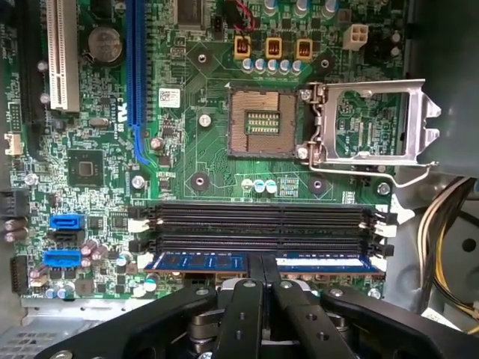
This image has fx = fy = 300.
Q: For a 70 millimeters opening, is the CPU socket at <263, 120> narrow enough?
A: Yes
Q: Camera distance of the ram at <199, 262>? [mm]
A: 176
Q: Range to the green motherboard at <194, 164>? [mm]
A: 187
